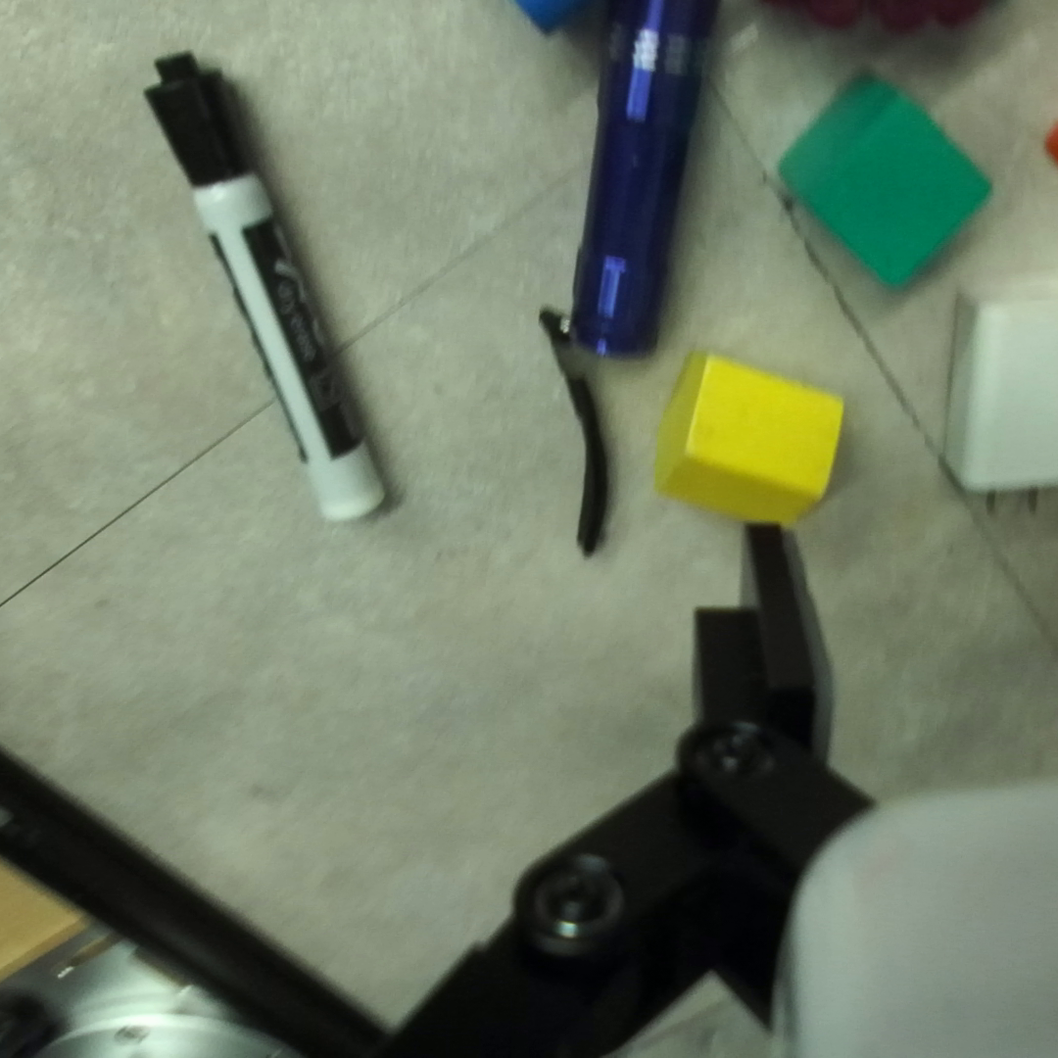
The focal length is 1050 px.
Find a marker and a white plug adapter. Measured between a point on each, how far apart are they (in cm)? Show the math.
Marker: at (283, 345), depth ≈ 26.9 cm
White plug adapter: at (1035, 383), depth ≈ 28.3 cm
Offset across the image ≈ 19.8 cm
Depth offset = 28.3 - 26.9 = 1.4 cm
Total distance = √(offset across the image² + depth offset²) = √(19.8² + 1.4²) = 19.8 cm
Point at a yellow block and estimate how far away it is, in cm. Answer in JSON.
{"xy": [747, 439], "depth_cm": 27.2}
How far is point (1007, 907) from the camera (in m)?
0.072
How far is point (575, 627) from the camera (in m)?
0.341
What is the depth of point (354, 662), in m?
0.342
